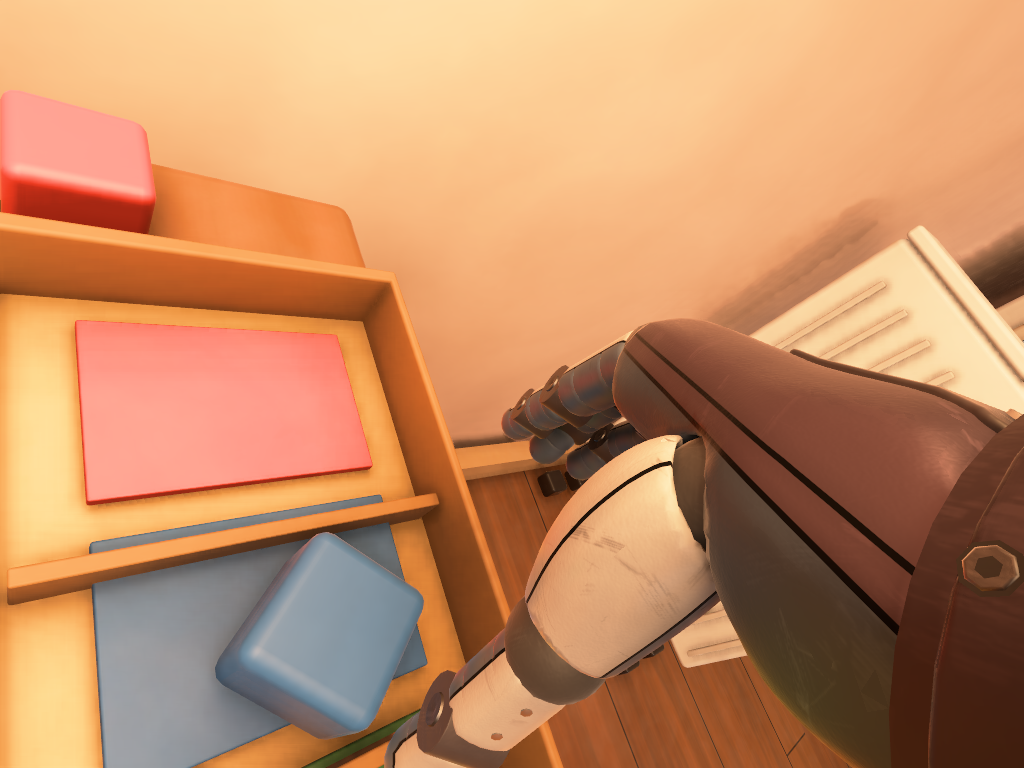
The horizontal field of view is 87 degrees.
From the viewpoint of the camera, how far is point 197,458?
0.211 metres

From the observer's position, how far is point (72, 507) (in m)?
0.185

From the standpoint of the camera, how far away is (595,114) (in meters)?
0.512

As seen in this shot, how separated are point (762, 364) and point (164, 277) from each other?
23.9cm

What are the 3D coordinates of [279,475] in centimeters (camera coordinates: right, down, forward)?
(-9.8, 3.9, 22.7)

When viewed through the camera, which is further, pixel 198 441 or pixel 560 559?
pixel 198 441

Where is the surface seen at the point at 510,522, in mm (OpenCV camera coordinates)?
(-4, 342, 1327)

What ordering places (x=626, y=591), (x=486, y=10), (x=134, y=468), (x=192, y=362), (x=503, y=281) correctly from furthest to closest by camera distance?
1. (x=503, y=281)
2. (x=486, y=10)
3. (x=192, y=362)
4. (x=134, y=468)
5. (x=626, y=591)

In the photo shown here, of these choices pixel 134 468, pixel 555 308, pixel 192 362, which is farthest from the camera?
pixel 555 308

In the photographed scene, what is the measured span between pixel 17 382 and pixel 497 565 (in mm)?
1135

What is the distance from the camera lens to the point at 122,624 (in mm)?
172

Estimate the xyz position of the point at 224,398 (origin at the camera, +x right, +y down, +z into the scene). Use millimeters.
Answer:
(-123, 6, 230)

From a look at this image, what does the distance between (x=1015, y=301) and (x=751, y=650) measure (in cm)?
177.7

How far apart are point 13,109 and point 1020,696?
317 mm

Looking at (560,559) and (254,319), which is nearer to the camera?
(560,559)

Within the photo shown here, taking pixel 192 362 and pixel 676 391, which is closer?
pixel 676 391

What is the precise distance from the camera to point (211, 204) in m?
0.296

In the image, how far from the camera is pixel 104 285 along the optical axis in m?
0.219

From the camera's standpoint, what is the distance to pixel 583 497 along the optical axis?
8.3cm

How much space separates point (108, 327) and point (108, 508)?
0.074m

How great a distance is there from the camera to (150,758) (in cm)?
16.0

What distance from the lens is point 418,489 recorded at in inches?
10.50

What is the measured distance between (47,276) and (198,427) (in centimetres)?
7.9
